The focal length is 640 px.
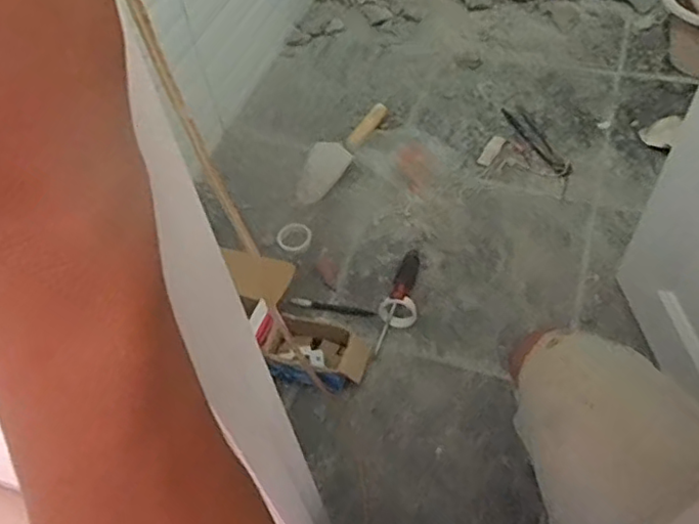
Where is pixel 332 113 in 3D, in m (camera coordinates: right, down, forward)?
(-0.038, -0.321, 1.383)

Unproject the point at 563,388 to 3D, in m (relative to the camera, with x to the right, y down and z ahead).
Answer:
(0.223, 0.132, 0.668)

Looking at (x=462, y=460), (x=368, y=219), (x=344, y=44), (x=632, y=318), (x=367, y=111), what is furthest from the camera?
(x=344, y=44)

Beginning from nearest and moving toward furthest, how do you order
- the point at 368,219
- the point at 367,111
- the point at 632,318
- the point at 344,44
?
the point at 632,318 → the point at 368,219 → the point at 367,111 → the point at 344,44

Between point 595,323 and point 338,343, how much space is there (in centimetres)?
40.7

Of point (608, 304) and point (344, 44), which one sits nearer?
point (608, 304)

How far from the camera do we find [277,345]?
3.260 feet

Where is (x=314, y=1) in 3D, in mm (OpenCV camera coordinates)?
(-88, -658, 1620)

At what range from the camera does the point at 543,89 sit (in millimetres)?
1353

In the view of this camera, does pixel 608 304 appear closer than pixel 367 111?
Yes

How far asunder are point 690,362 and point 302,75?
1.00 m

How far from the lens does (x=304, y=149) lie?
1.33 m

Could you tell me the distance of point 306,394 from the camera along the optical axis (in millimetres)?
983

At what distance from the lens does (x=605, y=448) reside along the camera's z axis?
610 mm

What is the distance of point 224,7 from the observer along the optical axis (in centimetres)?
133.1

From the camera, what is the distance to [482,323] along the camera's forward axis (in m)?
1.04

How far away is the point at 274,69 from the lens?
146.8 cm

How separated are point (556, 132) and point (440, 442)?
0.69m

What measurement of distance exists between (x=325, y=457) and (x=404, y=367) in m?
0.18

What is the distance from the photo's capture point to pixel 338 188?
1238 millimetres

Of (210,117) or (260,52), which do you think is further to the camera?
(260,52)

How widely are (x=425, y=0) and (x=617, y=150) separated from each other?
0.66 meters

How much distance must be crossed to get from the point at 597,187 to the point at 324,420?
660 millimetres
